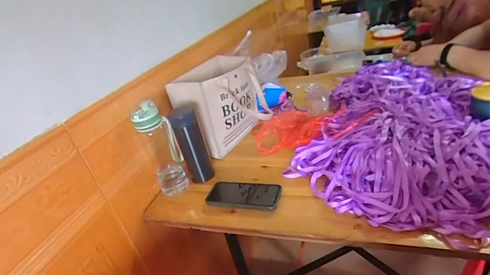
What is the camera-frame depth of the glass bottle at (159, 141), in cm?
69.6
